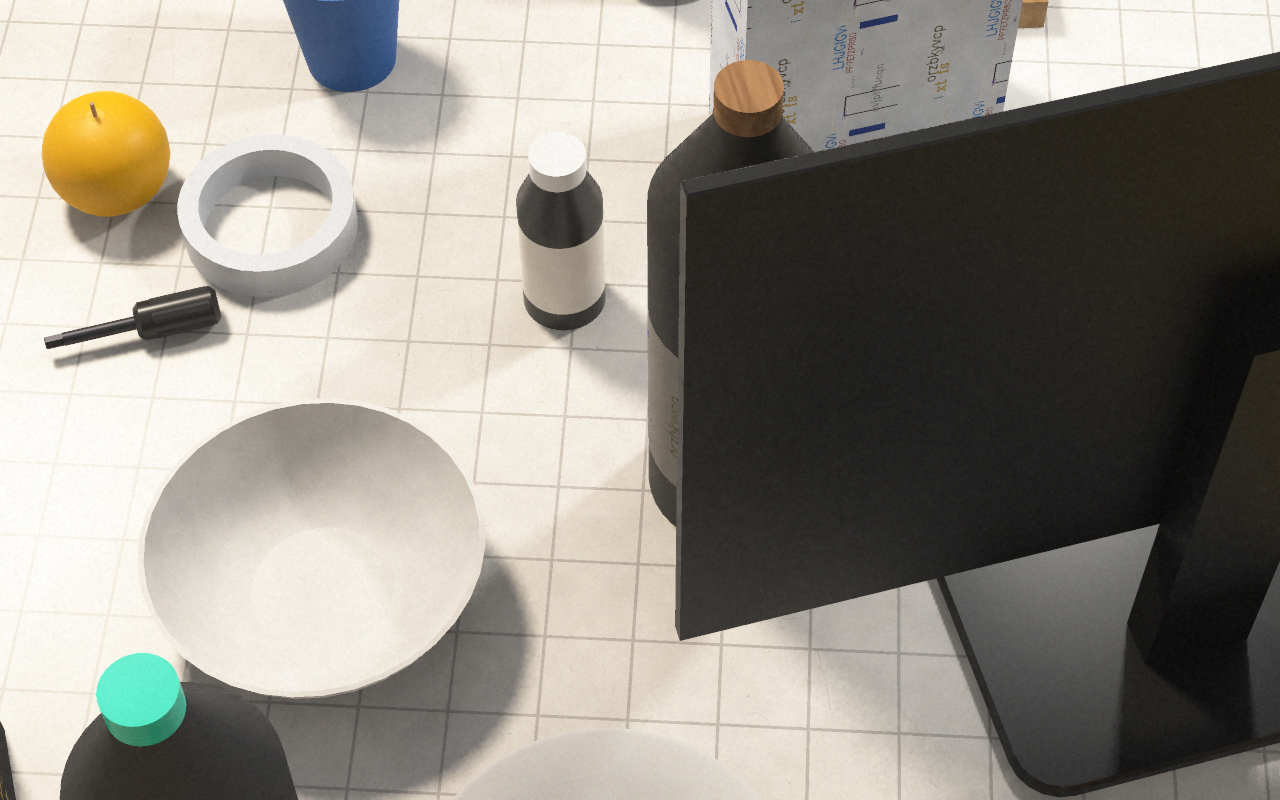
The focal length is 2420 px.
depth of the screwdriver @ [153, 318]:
1.33 m
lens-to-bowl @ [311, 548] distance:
1.27 m
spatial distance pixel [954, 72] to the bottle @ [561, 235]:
0.26 m
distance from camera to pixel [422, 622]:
1.23 m
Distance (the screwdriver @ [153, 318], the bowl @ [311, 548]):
0.17 m
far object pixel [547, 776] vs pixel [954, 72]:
pixel [954, 72]
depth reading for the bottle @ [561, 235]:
1.28 m
